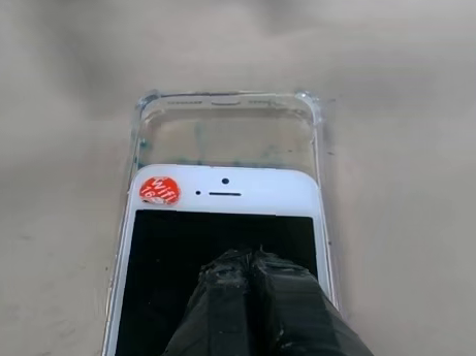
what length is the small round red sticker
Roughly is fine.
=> 12 millimetres.
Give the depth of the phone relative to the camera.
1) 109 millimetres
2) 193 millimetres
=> 1
